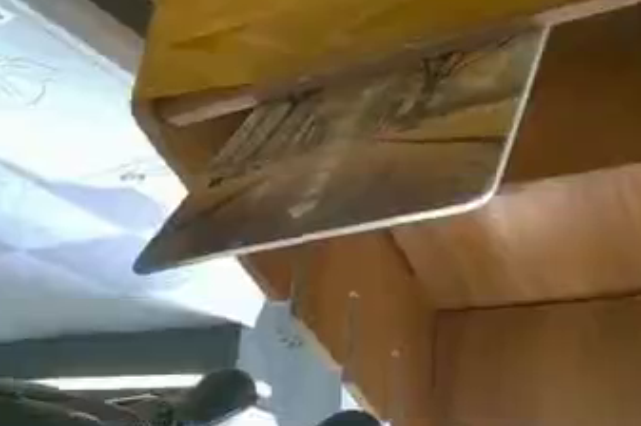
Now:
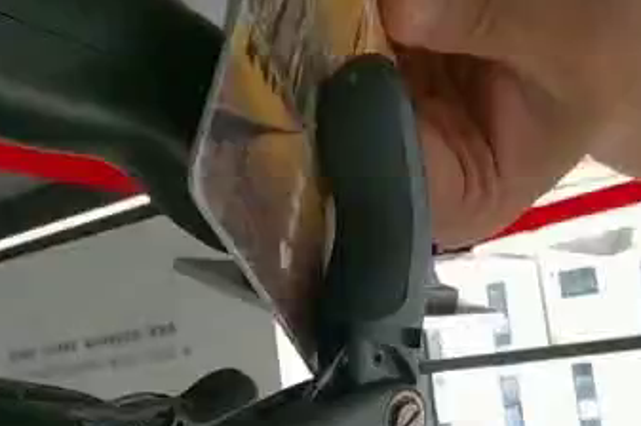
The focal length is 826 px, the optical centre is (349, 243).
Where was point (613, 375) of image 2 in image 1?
out of view
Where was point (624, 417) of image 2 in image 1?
out of view
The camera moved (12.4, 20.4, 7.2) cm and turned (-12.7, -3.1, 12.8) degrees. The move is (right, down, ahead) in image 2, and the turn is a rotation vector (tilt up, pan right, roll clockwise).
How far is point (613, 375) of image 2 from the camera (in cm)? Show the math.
In image 1: out of view, so can't triangulate
Estimated depth ≈ 353.2 cm
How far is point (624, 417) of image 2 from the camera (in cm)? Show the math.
In image 1: out of view, so can't triangulate
Estimated depth ≈ 348.7 cm
